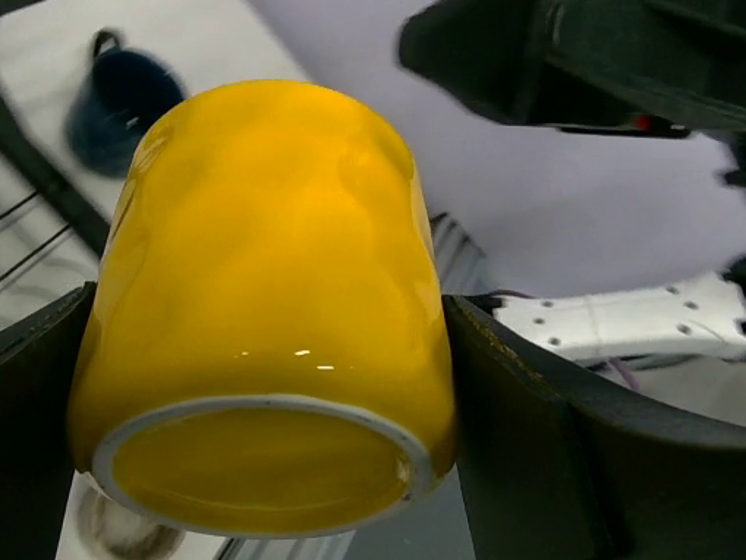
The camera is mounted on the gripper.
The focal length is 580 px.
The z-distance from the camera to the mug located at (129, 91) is 527 millimeters.
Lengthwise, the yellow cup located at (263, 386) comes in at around 106 millimeters.
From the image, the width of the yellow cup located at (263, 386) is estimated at 69 millimeters.
